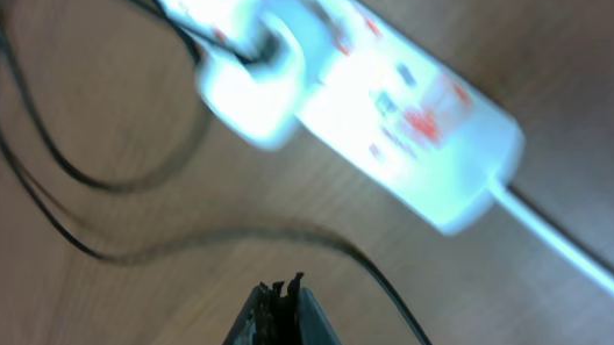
**Question:** how far away is point x=235, y=35 from the camera in this shot
Report lengths in centimetres.
**Answer:** 20.2 centimeters

**Question:** Next, the distance between point x=152, y=71 and point x=235, y=35. Report lengths in centimetres.
**Answer:** 8.3 centimeters

**Question:** What's the distance from my viewpoint to point x=92, y=201? Report lengths in centimetres.
**Answer:** 30.4 centimeters

**Question:** Camera distance of point x=507, y=73? Report lengths in centimetres.
**Answer:** 19.6 centimeters

